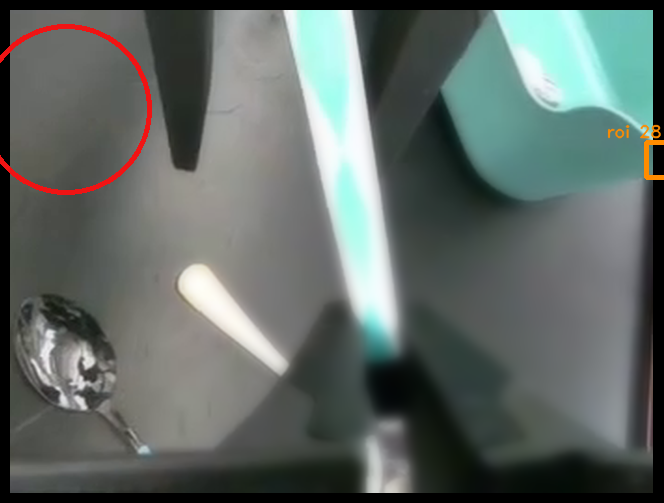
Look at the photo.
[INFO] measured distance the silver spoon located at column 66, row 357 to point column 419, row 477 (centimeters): 20.4
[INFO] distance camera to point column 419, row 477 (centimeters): 8.6
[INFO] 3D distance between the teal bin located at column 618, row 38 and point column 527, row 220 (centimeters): 16.0
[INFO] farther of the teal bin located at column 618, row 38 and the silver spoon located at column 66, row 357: teal bin
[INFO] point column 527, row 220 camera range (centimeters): 39.2
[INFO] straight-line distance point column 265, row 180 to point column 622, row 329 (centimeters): 26.5
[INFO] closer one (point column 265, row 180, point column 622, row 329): point column 265, row 180
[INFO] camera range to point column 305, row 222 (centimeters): 31.7
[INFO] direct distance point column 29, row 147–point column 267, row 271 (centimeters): 12.3
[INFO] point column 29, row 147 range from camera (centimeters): 26.3
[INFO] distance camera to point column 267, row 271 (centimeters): 30.1
